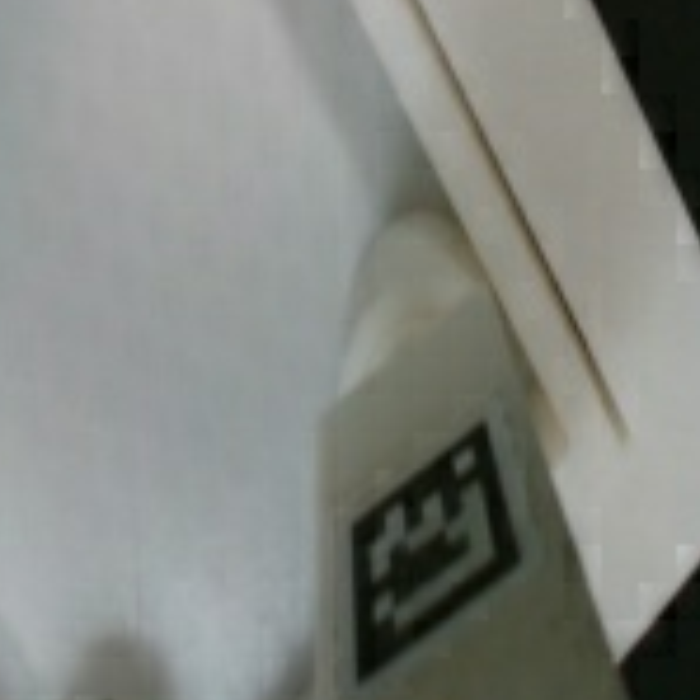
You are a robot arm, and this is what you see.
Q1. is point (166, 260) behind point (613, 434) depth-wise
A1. yes

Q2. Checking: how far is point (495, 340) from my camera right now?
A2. 4.2 inches

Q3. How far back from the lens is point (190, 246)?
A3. 6.3 inches

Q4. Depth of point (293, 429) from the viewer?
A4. 6.5 inches

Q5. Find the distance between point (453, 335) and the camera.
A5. 4.4 inches

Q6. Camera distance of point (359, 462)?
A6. 4.2 inches

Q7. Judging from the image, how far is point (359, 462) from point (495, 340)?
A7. 0.9 inches

